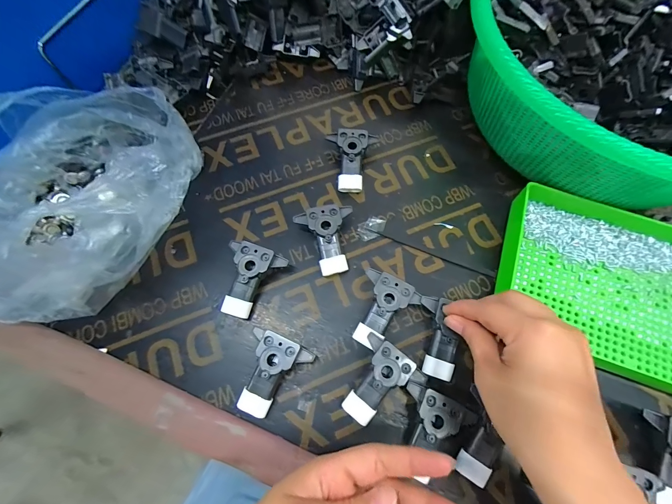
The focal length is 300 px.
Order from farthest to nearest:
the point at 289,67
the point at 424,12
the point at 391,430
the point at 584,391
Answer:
the point at 289,67 → the point at 424,12 → the point at 391,430 → the point at 584,391

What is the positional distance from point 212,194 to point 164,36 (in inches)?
8.58

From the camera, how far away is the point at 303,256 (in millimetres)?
305

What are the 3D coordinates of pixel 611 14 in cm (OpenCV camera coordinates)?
(27.1, -23.4, 29.2)

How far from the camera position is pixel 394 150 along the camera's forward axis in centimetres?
35.2

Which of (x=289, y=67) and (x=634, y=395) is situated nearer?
(x=634, y=395)

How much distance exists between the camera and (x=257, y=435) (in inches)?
9.77

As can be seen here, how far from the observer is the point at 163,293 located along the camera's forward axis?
30.2 centimetres

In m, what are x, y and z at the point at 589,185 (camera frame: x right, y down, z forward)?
(0.226, -0.059, 0.265)

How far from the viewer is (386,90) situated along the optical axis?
38.5cm

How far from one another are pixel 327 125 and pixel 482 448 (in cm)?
35.6

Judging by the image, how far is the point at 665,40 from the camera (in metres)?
0.301

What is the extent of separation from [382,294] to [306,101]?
262mm

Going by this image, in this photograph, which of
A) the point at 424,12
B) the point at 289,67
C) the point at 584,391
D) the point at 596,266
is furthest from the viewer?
the point at 289,67

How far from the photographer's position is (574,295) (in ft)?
0.916

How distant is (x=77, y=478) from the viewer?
80.6 cm

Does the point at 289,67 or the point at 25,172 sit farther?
the point at 289,67

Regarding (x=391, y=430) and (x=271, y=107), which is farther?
(x=271, y=107)

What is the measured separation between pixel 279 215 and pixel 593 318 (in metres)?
0.316

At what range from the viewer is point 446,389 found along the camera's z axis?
26.4 cm

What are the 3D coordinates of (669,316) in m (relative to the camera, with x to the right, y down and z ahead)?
(0.308, 0.059, 0.273)

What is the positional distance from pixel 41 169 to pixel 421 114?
41.4cm

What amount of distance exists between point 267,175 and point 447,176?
0.668 ft
